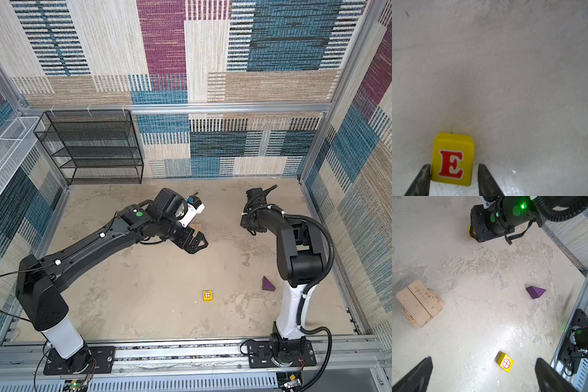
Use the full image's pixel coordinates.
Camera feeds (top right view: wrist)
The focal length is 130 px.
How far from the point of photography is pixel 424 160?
0.10m

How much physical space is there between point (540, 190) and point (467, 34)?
134mm

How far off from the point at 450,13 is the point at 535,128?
114mm

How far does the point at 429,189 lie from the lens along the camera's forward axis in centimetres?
10.2

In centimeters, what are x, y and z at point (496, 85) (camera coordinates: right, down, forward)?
(0.4, -1.0, 11.5)

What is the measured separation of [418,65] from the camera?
0.330 feet

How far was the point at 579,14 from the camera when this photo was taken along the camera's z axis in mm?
130

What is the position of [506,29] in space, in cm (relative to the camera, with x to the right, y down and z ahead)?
(1.2, -5.3, 11.7)

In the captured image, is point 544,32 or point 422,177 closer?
point 422,177

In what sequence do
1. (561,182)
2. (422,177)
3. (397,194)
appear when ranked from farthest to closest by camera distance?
(561,182), (397,194), (422,177)

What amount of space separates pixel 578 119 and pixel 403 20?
16.4 cm

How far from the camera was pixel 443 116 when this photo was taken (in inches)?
4.13

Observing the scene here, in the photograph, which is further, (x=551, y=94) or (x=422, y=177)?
(x=551, y=94)

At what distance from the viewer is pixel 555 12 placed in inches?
4.95

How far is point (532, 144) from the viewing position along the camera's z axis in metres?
0.12

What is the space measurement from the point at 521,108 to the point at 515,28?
6.2 cm

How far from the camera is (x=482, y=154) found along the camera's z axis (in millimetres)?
112
